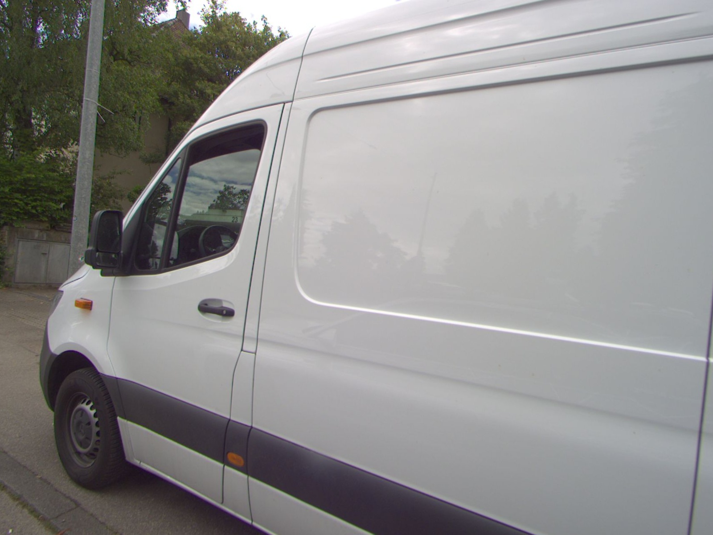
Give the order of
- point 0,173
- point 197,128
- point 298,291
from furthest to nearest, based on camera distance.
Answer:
point 0,173
point 197,128
point 298,291

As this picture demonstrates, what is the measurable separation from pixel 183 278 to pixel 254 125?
80 centimetres

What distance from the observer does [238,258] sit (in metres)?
1.98

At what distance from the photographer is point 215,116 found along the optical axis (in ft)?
7.29

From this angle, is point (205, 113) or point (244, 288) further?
point (205, 113)

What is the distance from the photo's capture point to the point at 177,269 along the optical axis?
87.9 inches

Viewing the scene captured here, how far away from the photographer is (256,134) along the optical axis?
2.22 metres

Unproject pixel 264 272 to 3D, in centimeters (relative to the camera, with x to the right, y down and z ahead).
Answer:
(-40, 2, 187)

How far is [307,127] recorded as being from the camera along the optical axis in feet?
6.29

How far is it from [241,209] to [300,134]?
0.42 metres

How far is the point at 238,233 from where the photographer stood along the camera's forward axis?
2.07 metres

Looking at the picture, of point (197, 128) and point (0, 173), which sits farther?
point (0, 173)

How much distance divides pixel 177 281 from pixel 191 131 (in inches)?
29.8

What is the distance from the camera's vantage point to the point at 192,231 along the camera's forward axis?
91.4 inches

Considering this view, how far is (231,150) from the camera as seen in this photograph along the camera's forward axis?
8.17ft

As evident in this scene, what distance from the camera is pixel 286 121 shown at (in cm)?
193

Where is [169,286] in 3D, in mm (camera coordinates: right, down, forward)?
(-954, 92, 2224)

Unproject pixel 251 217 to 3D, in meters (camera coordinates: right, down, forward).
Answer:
(-0.47, -0.21, 1.96)

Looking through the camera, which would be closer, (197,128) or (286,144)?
(286,144)

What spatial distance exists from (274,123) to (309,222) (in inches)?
21.9

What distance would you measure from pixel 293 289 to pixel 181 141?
1083 mm

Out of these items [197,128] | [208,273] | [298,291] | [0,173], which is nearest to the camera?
[298,291]

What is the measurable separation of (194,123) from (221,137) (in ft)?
0.63
